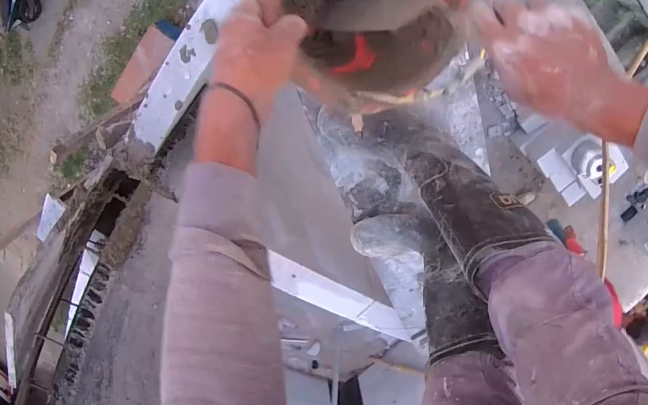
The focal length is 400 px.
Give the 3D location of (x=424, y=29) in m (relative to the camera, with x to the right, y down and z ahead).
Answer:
(0.127, -0.236, 0.496)

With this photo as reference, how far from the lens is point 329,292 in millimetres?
1005

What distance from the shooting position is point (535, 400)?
310mm

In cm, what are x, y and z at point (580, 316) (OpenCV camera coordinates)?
(25.3, 11.9, 33.2)

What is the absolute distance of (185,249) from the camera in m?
0.261

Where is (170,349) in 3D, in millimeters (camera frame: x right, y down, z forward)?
(-110, 97, 249)

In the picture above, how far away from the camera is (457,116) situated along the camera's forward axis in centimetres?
70.0

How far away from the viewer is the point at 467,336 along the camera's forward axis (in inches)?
22.27

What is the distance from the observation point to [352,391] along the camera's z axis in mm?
4033

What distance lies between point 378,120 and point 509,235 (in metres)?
0.305

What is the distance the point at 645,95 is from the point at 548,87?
3.21 inches

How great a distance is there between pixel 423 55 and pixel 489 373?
446mm

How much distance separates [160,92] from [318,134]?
315 millimetres

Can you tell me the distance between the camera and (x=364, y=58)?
1.683 ft

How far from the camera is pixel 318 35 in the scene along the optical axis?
1.831 feet

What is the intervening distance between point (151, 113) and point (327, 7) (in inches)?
15.61

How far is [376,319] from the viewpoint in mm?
1055
